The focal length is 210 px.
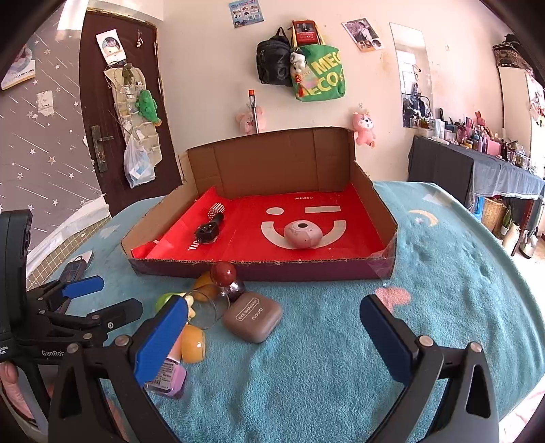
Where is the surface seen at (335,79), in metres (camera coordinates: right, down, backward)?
(0.364, -0.926, -0.935)

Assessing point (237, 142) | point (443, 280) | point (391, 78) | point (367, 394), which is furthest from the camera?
point (391, 78)

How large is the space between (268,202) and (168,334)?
1.177 ft

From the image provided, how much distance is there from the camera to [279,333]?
0.590 ft

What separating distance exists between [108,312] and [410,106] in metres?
1.761

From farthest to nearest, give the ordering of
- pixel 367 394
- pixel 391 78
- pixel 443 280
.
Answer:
1. pixel 391 78
2. pixel 443 280
3. pixel 367 394

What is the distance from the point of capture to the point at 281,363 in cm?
15.3

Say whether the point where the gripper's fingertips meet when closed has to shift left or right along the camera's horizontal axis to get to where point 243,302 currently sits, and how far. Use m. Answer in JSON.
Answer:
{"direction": "left", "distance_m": 0.031}

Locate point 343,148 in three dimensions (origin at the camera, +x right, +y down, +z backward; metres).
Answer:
(0.138, -0.172, -0.367)

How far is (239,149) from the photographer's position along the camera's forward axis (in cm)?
40.1

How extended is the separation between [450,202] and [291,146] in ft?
1.213

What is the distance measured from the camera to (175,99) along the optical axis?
119.0 centimetres

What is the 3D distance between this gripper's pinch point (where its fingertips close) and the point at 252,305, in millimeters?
73

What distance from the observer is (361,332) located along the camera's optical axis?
0.164 meters

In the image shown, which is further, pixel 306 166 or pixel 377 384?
pixel 306 166

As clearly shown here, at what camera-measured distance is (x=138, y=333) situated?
2.67 inches

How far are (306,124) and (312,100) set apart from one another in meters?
0.195

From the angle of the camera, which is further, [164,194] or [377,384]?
[164,194]

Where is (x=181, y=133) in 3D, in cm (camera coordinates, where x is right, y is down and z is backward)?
(-70.2, -79.0, -134.3)

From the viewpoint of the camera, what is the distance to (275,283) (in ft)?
0.775

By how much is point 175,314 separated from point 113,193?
3.730 feet

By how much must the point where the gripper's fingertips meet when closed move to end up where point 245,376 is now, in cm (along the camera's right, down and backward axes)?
(-2.4, 8.0, -1.5)

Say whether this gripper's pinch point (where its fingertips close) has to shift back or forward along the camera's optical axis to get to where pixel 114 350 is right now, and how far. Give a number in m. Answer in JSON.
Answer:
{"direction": "back", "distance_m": 0.075}

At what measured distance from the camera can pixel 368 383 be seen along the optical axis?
0.399 feet

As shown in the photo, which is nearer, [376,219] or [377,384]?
[377,384]

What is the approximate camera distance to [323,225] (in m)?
0.322

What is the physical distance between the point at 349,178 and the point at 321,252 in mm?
217
